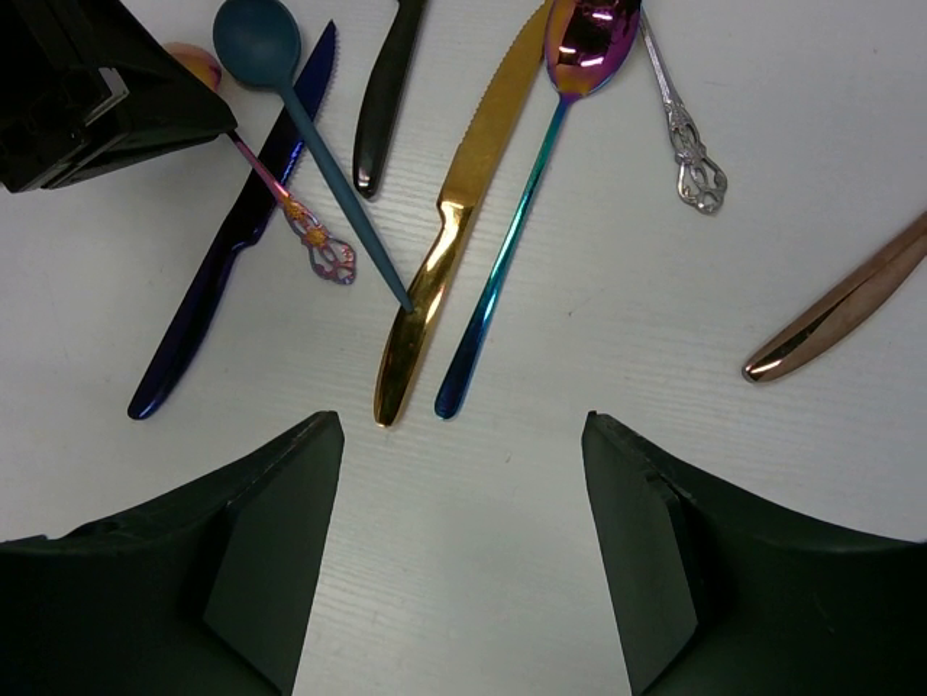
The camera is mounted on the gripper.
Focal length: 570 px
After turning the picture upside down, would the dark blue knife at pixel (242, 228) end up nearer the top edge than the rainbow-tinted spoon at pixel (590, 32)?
Yes.
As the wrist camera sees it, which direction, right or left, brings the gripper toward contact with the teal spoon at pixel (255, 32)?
Left.
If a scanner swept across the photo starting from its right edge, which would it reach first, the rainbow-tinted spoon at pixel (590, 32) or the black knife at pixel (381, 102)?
The rainbow-tinted spoon.
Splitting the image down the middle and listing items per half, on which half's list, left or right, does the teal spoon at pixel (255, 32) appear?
Left.
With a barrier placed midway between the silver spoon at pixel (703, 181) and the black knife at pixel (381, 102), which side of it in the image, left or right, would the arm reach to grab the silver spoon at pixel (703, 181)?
Right.
